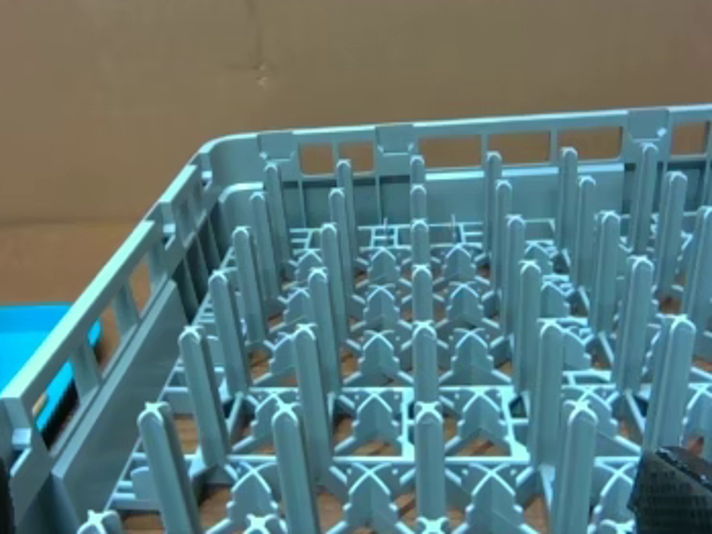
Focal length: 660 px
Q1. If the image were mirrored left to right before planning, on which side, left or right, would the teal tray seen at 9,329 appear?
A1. right

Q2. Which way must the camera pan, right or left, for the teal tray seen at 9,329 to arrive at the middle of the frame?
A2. left

